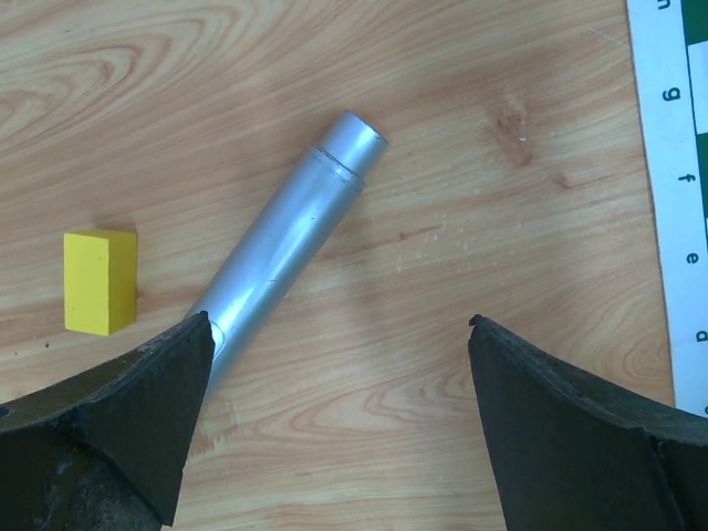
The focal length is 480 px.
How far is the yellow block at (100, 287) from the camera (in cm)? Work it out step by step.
Physical span ≈ 5.3 cm
Edge pixels: (100, 229), (100, 335)
Apparent span = 335 - 229 = 106 px
Distance from the camera = focal length · physical span / apparent span = 480 · 5.3 / 106 = 24.0 cm
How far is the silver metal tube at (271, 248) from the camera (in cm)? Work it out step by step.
Physical span ≈ 3.0 cm
Edge pixels: (248, 231), (301, 270)
Apparent span = √((301 - 248)² + (270 - 231)²) = 66 px
Distance from the camera = focal length · physical span / apparent span = 480 · 3.0 / 66 = 21.8 cm
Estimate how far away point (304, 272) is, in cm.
24.3
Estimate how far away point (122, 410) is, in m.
0.087
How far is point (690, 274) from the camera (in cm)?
21.5
